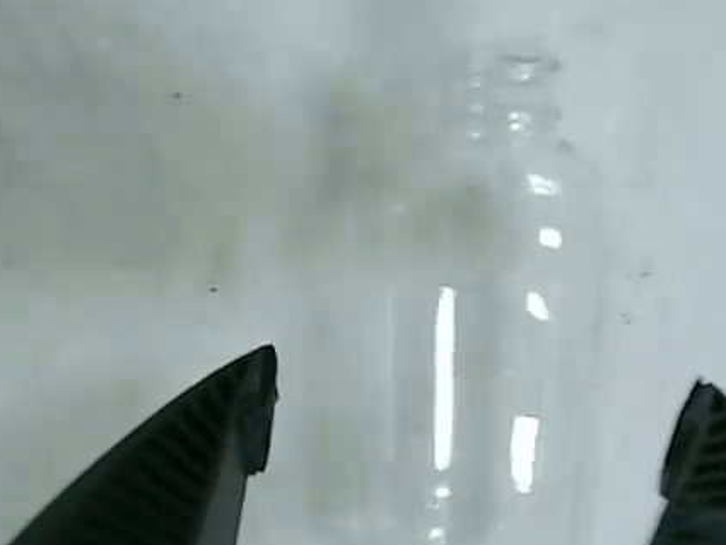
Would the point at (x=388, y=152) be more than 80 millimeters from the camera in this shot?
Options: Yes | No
Yes
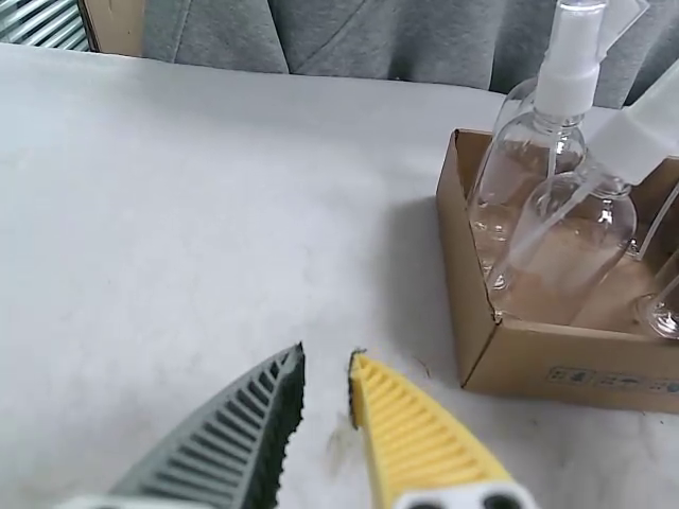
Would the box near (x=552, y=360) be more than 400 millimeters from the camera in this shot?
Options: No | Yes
No
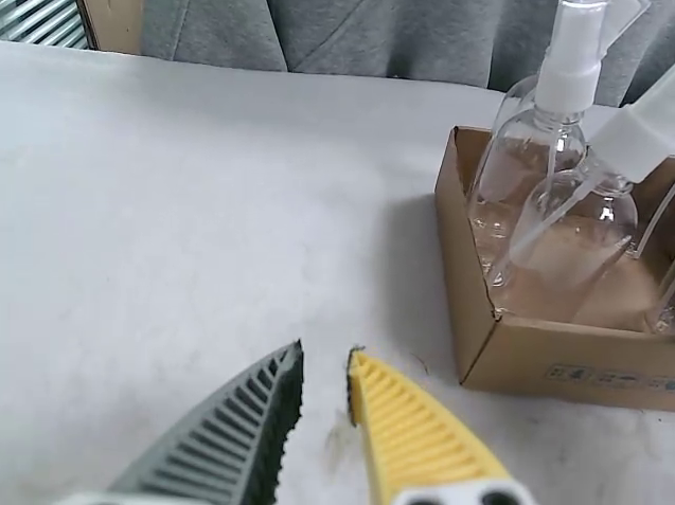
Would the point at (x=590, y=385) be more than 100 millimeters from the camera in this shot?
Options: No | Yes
Yes
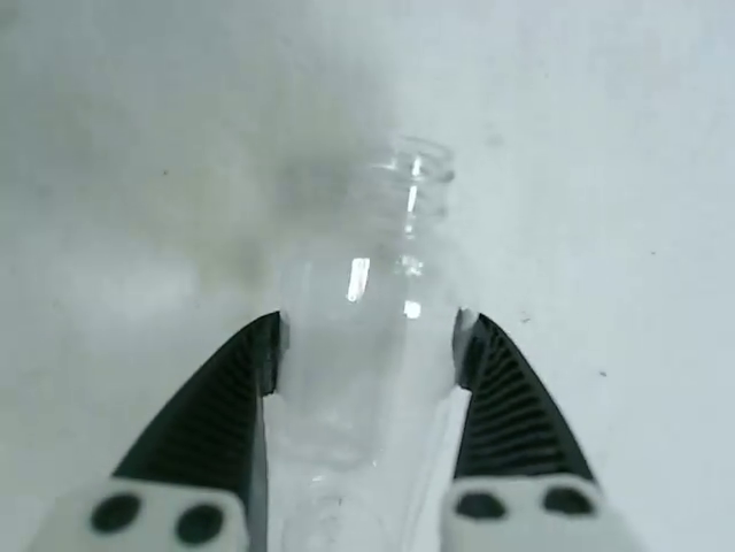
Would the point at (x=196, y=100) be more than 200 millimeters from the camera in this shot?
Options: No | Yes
No
